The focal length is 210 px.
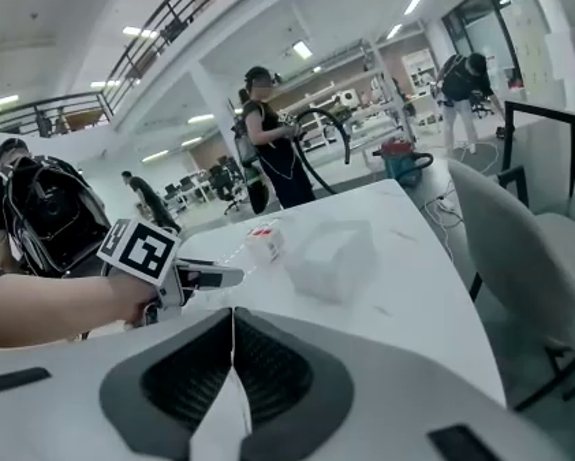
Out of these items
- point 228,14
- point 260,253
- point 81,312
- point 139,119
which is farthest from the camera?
point 139,119

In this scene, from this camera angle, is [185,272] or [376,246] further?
[376,246]

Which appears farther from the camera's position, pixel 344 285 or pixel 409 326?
pixel 344 285

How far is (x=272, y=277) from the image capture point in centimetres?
35.9

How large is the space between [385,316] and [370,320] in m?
0.017

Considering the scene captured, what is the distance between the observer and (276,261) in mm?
395

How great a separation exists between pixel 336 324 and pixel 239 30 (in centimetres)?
311.9

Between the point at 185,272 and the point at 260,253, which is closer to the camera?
the point at 185,272

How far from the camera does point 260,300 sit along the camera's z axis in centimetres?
31.7

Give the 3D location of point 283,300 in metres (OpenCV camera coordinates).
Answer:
(-0.004, 0.101, 0.300)

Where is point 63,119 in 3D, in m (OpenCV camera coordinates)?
(-4.080, -2.042, 2.081)

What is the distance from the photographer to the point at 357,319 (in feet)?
0.763

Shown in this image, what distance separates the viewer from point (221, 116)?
2.413m

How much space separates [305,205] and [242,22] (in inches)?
105.71

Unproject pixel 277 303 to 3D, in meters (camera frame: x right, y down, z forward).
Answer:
(-0.011, 0.106, 0.300)

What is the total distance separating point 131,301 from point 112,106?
16.558 ft

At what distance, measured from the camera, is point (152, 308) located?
0.225 m

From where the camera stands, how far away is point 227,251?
51.6cm

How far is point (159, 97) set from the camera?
7.947 ft

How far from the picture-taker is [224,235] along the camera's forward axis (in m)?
0.612

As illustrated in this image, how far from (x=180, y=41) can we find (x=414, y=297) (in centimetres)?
336.2

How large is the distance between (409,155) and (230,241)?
191.8 cm

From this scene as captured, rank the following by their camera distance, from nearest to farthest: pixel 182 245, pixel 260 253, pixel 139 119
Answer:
pixel 260 253, pixel 182 245, pixel 139 119
